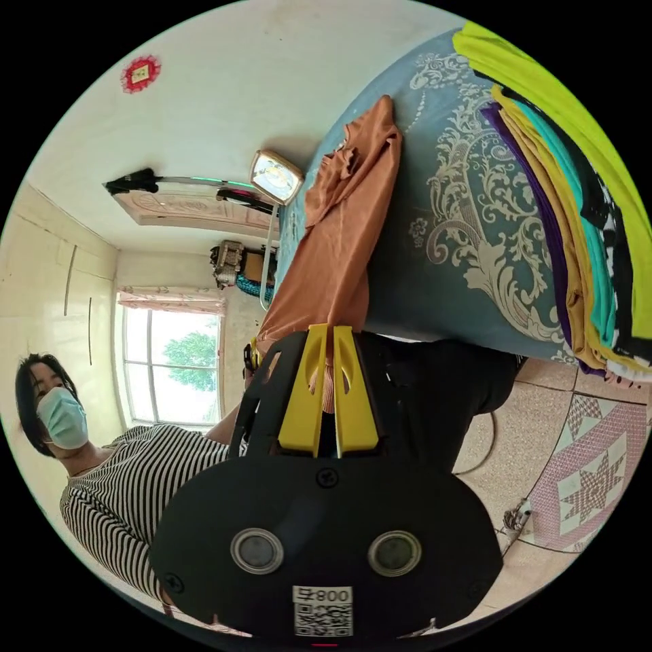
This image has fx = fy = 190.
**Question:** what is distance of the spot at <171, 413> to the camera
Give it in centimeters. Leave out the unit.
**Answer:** 294.2

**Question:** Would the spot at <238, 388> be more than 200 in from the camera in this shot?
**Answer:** No

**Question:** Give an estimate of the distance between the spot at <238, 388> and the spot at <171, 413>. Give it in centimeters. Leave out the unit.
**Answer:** 170.0

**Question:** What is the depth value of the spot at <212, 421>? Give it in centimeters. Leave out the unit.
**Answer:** 328.3

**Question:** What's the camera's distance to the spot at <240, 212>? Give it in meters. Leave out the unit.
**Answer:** 1.726

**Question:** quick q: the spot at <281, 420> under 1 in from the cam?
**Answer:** No

